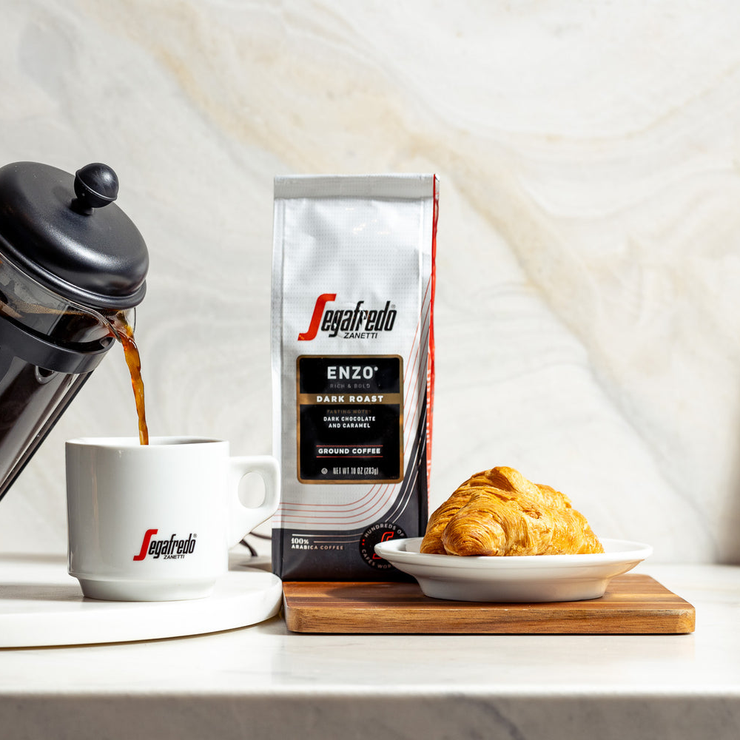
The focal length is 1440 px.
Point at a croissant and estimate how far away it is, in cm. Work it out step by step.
Position in the image: (508, 520)
Edge pixels: (431, 516), (590, 527)
Size in pixels = sqrt((590 - 431)^2 + (527 - 516)^2) = 159 px
True size: about 8.3 cm
Depth = focal length * true size / size in pixels = 1440 * 8.3 / 159 = 75.2 cm
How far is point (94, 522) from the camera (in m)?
0.716
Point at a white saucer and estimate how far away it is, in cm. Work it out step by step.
Position in the image: (515, 573)
Edge pixels: (377, 553), (644, 559)
Size in pixels = sqrt((644 - 377)^2 + (559 - 553)^2) = 267 px
True size: about 13.3 cm
Depth = focal length * true size / size in pixels = 1440 * 13.3 / 267 = 71.7 cm
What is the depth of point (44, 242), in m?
0.685
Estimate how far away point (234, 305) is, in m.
1.012
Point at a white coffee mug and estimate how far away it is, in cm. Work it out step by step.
Position in the image: (158, 515)
Edge pixels: (67, 535), (278, 486)
Size in pixels = sqrt((278 - 67)^2 + (535 - 486)^2) = 217 px
True size: about 10.8 cm
Depth = focal length * true size / size in pixels = 1440 * 10.8 / 217 = 71.7 cm
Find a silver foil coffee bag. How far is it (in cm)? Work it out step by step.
Position in the image: (351, 368)
Edge pixels: (345, 577), (358, 177)
Size in pixels = sqrt((358 - 345)^2 + (577 - 177)^2) = 400 px
True size: about 23.1 cm
Depth = focal length * true size / size in pixels = 1440 * 23.1 / 400 = 83.2 cm
